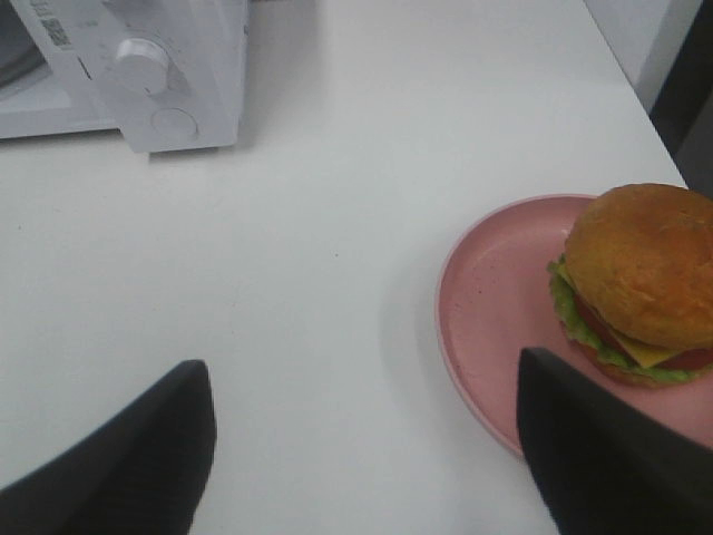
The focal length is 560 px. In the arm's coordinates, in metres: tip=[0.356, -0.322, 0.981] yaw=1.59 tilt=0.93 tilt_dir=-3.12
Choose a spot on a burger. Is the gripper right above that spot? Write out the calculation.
Burger: at (641, 284)
Where the gripper would land: (348, 526)
Gap right in the picture: about 0.155 m
Gap up in the picture: about 0.106 m
Picture right, in the arm's axes = (cos(yaw), sin(yaw)) = (cos(1.59), sin(1.59)) = (-0.019, 1.000)
Picture up, in the arm's axes = (-sin(yaw), cos(yaw)) = (-1.000, -0.019)
Move = gap right * picture right + gap up * picture up = 0.155 * (-0.019, 1.000) + 0.106 * (-1.000, -0.019) = (-0.109, 0.153) m
Target = tip + move = (0.356, -0.322) + (-0.109, 0.153) = (0.247, -0.169) m
Length of the move = sqrt((-0.109)^2 + 0.153^2) = 0.188 m
Lined up (within 0.02 m)? 0.188 >= 0.02, so no
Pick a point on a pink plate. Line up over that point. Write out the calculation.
Pink plate: at (490, 323)
Where the gripper would land: (348, 526)
Gap right in the picture: about 0.097 m
Gap up in the picture: about 0.123 m
Picture right, in the arm's axes = (cos(yaw), sin(yaw)) = (cos(1.59), sin(1.59)) = (-0.019, 1.000)
Picture up, in the arm's axes = (-sin(yaw), cos(yaw)) = (-1.000, -0.019)
Move = gap right * picture right + gap up * picture up = 0.097 * (-0.019, 1.000) + 0.123 * (-1.000, -0.019) = (-0.125, 0.095) m
Target = tip + move = (0.356, -0.322) + (-0.125, 0.095) = (0.231, -0.227) m
Length of the move = sqrt((-0.125)^2 + 0.095^2) = 0.157 m
Lined up to begin with (within 0.02 m)? 0.157 >= 0.02, so no
